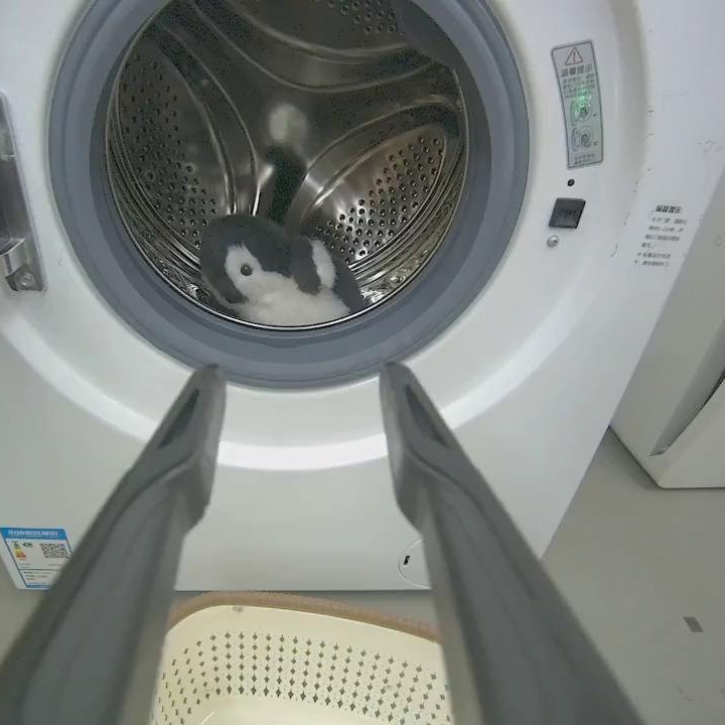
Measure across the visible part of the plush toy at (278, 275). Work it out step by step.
Physical size ≈ 18.5 cm
Opposite edges: (200, 256), (364, 297)
Size in the image = √((364 − 200)² + (297 − 256)²) = 169 px
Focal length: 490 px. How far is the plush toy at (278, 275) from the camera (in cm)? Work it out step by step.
Depth = focal length × physical size / size in the image = 490 × 18.5 / 169 = 53.6 cm
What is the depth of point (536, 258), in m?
0.388
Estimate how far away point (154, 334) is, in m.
0.413
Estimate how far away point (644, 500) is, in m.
0.767
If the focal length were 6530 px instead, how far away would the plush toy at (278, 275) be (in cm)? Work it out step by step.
Depth = focal length × physical size / size in the image = 6530 × 18.5 / 169 = 714.8 cm
